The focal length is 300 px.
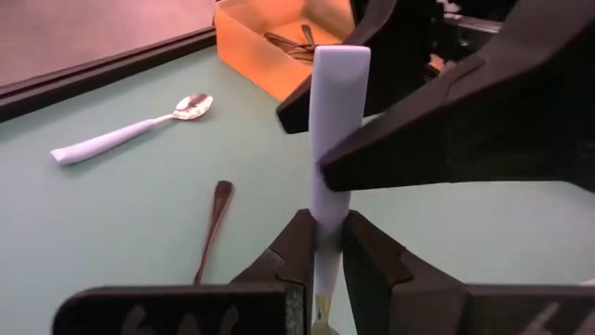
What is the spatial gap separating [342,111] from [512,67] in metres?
0.041

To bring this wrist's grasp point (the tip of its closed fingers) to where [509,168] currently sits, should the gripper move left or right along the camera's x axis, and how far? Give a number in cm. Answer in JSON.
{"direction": "right", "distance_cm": 5.0}

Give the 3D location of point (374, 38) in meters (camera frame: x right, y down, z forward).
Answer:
(0.029, -0.051, 0.117)

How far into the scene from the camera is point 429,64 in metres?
0.141

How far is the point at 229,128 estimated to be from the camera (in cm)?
33.4

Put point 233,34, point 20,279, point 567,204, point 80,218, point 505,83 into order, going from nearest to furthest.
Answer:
point 505,83
point 20,279
point 80,218
point 233,34
point 567,204

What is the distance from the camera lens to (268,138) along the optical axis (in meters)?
0.342

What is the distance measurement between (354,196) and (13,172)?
30.1cm

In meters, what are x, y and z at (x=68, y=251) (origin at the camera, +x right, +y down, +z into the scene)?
(-0.167, 0.058, 0.214)

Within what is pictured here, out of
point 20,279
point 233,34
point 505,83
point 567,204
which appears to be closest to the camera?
point 505,83

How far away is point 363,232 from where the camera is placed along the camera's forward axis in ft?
0.282

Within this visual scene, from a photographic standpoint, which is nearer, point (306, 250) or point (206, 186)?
point (306, 250)

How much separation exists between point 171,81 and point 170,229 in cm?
19.1

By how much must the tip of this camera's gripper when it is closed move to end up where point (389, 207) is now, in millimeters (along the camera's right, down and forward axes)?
(88, 22, 222)

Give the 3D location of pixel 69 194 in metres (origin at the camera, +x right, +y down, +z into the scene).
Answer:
(-0.185, 0.019, 0.239)

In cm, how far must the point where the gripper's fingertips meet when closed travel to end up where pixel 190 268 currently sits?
16.5

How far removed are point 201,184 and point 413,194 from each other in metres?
0.238

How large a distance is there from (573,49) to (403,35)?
66mm

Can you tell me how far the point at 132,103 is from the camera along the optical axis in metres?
0.315

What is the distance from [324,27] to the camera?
0.555 meters

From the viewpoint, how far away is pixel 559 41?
0.066m

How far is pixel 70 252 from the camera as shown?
0.214 m

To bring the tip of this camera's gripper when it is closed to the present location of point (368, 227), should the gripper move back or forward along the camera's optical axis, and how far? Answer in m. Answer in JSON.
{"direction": "back", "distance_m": 0.020}

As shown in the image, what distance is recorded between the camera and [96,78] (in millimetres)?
308

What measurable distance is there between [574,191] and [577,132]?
52.0 centimetres

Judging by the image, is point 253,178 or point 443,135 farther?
point 253,178

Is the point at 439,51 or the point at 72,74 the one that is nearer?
the point at 439,51
